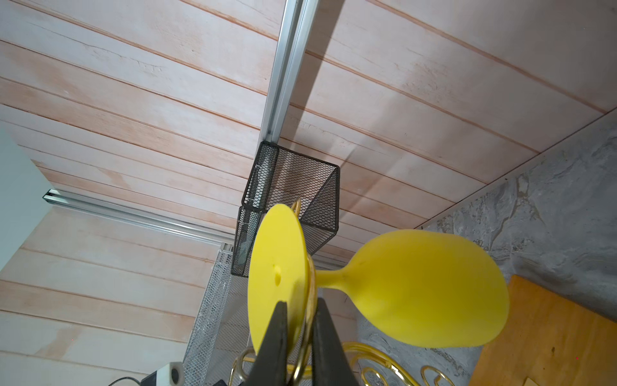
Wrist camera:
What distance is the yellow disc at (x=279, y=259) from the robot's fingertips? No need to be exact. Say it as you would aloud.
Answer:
one inch
